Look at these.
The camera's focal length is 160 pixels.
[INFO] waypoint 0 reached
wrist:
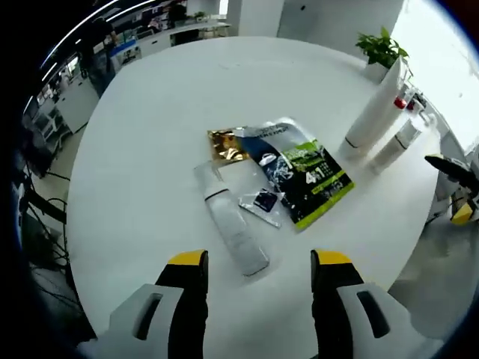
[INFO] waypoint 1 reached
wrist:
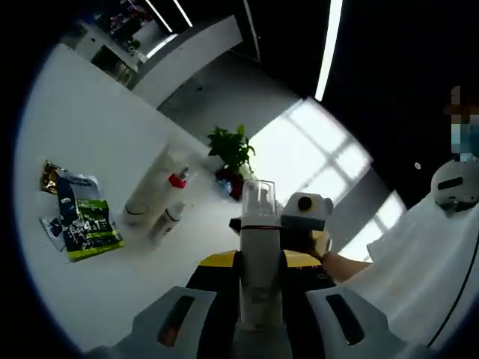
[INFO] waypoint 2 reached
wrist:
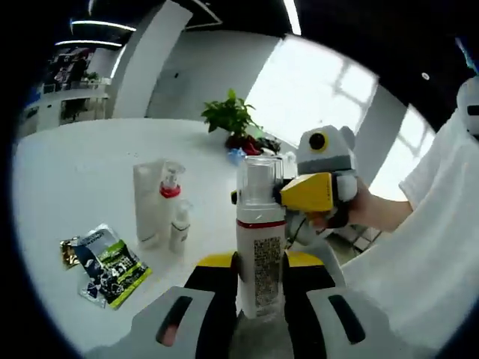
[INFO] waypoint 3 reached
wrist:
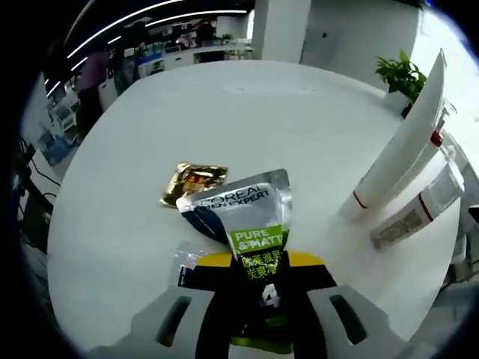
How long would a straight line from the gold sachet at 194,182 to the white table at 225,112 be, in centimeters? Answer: ~16.5 centimetres.
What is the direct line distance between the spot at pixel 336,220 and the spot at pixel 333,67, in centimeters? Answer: ~305.1 centimetres.
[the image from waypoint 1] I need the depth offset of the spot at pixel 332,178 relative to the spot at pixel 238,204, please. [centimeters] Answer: ~116.3 centimetres.
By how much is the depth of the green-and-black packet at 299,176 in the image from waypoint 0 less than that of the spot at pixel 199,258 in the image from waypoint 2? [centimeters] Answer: 10.2 centimetres.
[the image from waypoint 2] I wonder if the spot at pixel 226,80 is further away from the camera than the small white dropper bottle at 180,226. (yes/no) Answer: Yes.
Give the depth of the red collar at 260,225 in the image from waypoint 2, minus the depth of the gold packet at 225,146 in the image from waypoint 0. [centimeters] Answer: -12.2 centimetres.
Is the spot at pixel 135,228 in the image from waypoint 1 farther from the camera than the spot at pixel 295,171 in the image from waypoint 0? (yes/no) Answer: Yes.
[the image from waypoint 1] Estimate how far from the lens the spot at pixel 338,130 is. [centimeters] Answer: ~230.8 centimetres.
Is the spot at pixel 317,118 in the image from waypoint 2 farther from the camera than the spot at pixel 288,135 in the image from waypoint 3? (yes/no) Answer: Yes.
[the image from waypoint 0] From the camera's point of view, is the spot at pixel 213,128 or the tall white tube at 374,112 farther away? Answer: The spot at pixel 213,128.
